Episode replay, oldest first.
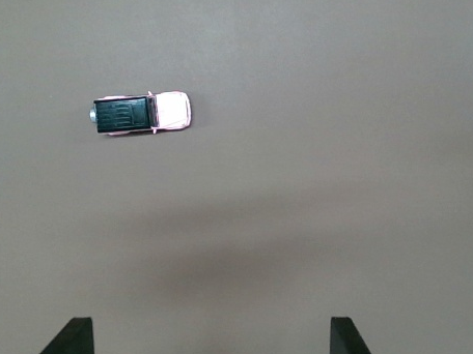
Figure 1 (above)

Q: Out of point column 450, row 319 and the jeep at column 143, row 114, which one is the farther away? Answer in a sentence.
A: Out of point column 450, row 319 and the jeep at column 143, row 114, the one further from the camera is point column 450, row 319.
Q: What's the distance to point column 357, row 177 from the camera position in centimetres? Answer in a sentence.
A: Measured from the camera, point column 357, row 177 is 60.0cm away.
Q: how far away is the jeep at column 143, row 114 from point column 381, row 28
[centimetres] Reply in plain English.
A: Straight-line distance, point column 381, row 28 to the jeep at column 143, row 114: 35.5cm.
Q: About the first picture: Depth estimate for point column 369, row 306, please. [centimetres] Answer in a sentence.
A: From the lens, point column 369, row 306 is about 63.6cm away.
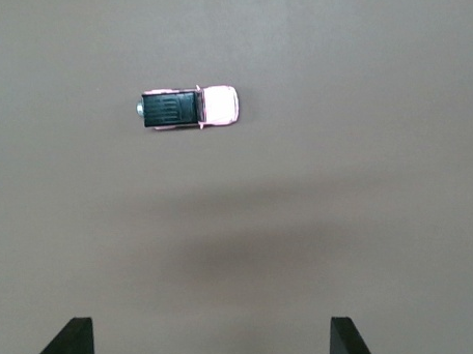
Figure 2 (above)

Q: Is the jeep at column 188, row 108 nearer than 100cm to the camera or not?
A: yep
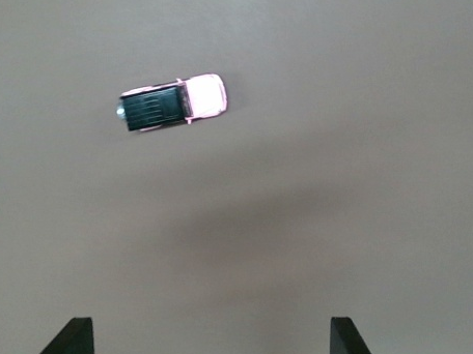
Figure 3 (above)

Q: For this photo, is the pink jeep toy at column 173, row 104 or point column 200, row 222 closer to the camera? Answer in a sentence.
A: Of the pink jeep toy at column 173, row 104 and point column 200, row 222, the shallower in depth is the pink jeep toy at column 173, row 104.
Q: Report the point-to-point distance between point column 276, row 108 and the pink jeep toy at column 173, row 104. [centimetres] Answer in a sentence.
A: Going straight from point column 276, row 108 to the pink jeep toy at column 173, row 104 covers 13.5cm.
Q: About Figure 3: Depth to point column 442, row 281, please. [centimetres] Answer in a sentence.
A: From the lens, point column 442, row 281 is about 58.6cm away.
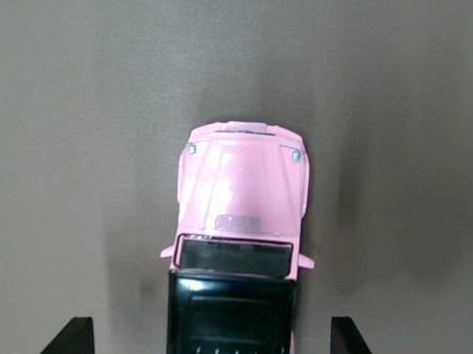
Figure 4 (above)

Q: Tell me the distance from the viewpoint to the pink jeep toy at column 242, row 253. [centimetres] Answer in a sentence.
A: From the lens, the pink jeep toy at column 242, row 253 is about 13.9cm away.
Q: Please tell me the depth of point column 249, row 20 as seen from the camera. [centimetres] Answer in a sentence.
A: Looking through the camera, point column 249, row 20 is about 17.1cm away.
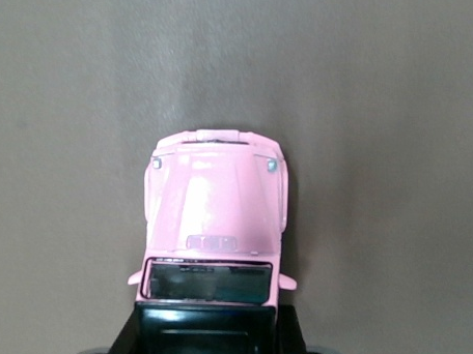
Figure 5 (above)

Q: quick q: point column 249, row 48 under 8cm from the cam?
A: nope
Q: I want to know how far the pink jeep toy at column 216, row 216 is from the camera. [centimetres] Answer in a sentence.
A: In this image, the depth of the pink jeep toy at column 216, row 216 is roughly 13.0cm.
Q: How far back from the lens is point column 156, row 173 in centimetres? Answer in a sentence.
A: Point column 156, row 173 has a depth from the camera of 13.7cm.
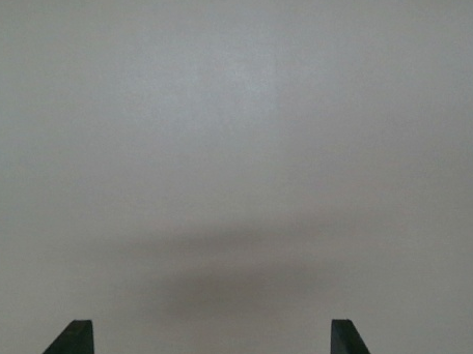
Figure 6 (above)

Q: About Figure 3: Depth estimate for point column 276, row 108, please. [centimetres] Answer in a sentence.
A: Point column 276, row 108 is at a depth of 52.4cm.
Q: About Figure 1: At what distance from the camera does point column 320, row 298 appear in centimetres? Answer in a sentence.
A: The distance from the camera to point column 320, row 298 is 63.0cm.
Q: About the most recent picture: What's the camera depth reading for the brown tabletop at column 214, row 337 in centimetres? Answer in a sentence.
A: From the lens, the brown tabletop at column 214, row 337 is about 60.8cm away.
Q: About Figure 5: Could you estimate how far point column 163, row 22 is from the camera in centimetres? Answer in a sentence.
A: The image puts point column 163, row 22 at a depth of 15.5cm.
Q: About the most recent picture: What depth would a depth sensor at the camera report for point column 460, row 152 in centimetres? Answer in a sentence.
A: Looking through the camera, point column 460, row 152 is about 58.9cm away.
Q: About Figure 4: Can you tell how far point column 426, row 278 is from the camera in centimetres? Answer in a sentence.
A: Seen from the camera, point column 426, row 278 lies at a depth of 17.9cm.
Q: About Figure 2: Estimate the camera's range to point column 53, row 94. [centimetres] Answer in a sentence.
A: Looking through the camera, point column 53, row 94 is about 56.5cm away.
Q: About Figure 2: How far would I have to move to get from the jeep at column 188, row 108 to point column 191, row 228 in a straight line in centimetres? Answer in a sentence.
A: The distance separating the jeep at column 188, row 108 and point column 191, row 228 is roughly 18.3cm.
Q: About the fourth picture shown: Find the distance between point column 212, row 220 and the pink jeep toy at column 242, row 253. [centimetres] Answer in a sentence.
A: The 3D distance between point column 212, row 220 and the pink jeep toy at column 242, row 253 comes to 1.6cm.
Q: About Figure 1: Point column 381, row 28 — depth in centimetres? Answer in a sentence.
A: The z-distance from the camera to point column 381, row 28 is 56.5cm.
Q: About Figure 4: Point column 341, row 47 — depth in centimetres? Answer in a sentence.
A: From where the picture was taken, point column 341, row 47 is about 17.0cm away.
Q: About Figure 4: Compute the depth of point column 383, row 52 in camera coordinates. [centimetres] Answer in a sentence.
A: The z-distance from the camera to point column 383, row 52 is 16.9cm.
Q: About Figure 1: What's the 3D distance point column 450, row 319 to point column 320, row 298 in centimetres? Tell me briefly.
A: Straight-line distance, point column 450, row 319 to point column 320, row 298: 21.9cm.
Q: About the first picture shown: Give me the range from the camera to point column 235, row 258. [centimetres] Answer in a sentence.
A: From the lens, point column 235, row 258 is about 61.5cm away.
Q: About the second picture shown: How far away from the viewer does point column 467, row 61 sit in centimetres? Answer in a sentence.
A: The depth of point column 467, row 61 is 53.3cm.
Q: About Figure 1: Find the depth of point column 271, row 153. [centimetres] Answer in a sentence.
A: The camera is separated from point column 271, row 153 by 59.0cm.
